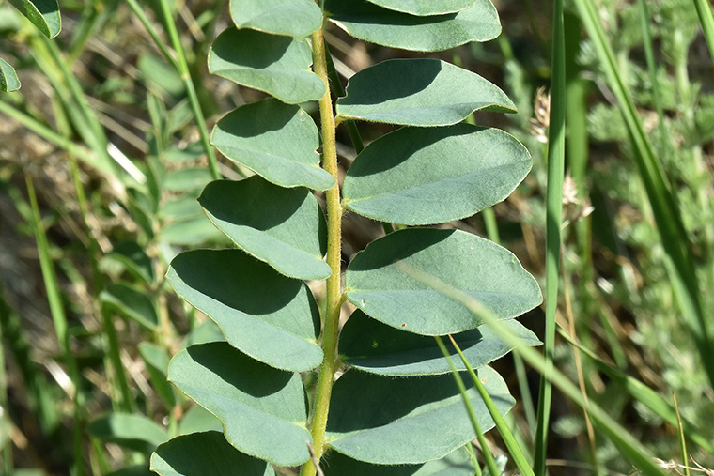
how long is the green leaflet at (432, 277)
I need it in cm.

2.7 centimetres.

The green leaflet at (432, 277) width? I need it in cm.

1.5 centimetres.

